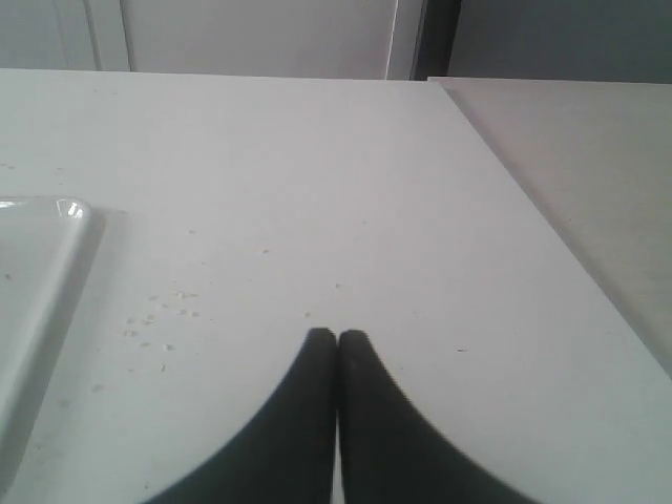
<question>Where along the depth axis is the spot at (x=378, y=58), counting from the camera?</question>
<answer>The distance from the camera to the spot at (x=378, y=58) is 1060 mm.</answer>
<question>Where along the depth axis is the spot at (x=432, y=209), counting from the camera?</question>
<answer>The distance from the camera to the spot at (x=432, y=209) is 499 mm.</answer>
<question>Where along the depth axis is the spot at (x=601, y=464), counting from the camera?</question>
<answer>The distance from the camera to the spot at (x=601, y=464) is 286 mm.</answer>
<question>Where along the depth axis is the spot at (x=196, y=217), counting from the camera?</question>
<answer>The distance from the camera to the spot at (x=196, y=217) is 461 mm.</answer>
